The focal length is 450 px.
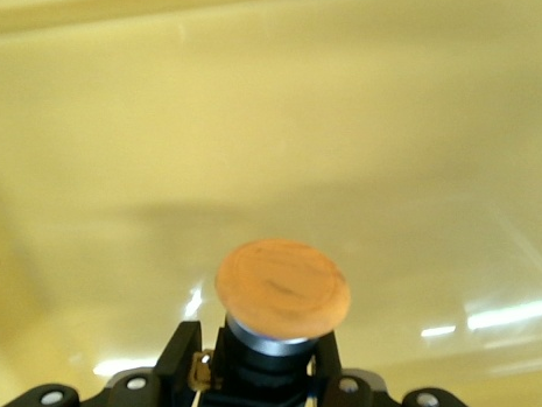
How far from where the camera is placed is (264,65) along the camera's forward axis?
0.162 metres

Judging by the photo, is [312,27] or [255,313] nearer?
[255,313]

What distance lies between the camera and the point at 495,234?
0.210m

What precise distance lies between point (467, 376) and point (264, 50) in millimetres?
218

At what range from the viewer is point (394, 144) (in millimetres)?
182

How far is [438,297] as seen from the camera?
0.228m

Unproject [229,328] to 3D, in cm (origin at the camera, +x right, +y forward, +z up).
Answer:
(-1.2, 13.0, -3.5)

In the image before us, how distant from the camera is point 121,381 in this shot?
122mm

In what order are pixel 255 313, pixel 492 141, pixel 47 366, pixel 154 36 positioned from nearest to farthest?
1. pixel 255 313
2. pixel 154 36
3. pixel 492 141
4. pixel 47 366

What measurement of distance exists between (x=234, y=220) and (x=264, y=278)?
7.4 centimetres

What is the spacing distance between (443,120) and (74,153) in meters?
0.146

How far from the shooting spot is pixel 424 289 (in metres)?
0.224

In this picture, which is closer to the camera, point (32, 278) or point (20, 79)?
point (20, 79)

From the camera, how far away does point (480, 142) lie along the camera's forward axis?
184mm

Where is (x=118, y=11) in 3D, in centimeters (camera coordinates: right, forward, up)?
(-4.9, 14.5, 6.2)

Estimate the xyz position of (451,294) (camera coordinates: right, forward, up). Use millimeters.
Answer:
(92, 227, -46)

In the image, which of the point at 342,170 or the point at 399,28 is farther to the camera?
the point at 342,170

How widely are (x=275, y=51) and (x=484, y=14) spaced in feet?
0.253

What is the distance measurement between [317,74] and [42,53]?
0.096 metres

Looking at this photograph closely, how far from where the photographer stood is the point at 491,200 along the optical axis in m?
0.199

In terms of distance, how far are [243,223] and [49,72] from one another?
0.306 feet

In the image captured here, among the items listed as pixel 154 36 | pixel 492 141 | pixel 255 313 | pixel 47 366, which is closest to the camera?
pixel 255 313

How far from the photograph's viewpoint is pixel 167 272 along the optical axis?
20.7 centimetres
